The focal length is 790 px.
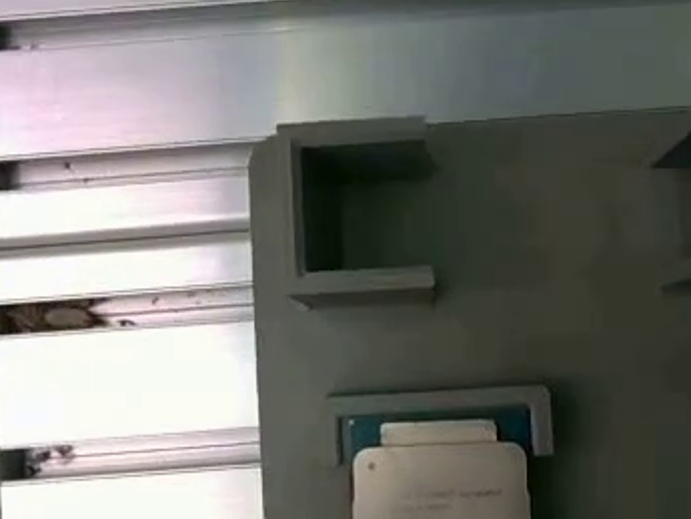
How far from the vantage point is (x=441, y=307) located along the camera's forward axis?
0.686 ft

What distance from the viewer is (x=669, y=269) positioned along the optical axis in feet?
0.643

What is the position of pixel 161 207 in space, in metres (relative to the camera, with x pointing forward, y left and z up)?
(0.227, 0.050, 0.014)

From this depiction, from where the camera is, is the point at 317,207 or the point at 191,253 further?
the point at 191,253

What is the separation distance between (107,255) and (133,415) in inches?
1.76

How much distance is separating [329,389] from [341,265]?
33 mm

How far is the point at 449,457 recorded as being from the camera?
0.626 feet

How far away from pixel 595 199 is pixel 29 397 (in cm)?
16.4

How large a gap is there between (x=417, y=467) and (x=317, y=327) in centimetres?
4.6

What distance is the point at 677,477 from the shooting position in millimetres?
198

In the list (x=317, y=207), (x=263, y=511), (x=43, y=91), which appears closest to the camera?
(x=317, y=207)

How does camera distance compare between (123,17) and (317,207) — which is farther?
(123,17)

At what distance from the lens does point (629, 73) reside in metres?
0.217

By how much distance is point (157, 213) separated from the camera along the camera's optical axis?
8.92 inches

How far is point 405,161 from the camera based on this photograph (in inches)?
7.71

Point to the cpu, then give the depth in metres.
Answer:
(441,503), 0.190 metres

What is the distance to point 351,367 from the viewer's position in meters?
0.210

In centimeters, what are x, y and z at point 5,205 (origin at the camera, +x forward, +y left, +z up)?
(23.1, 9.4, 1.5)
